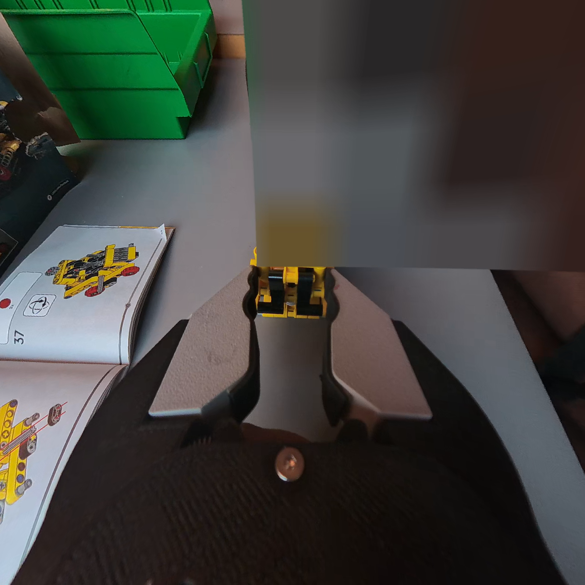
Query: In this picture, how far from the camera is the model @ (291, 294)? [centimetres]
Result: Roughly 14.6 centimetres
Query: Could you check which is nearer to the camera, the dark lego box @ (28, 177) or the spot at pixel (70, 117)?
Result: The dark lego box @ (28, 177)
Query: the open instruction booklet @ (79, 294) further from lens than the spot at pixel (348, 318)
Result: Yes
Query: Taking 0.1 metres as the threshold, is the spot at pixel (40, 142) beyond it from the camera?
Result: Yes
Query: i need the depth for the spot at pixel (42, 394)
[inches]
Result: Roughly 5.4 inches
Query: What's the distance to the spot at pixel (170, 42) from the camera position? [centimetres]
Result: Roughly 33.7 centimetres
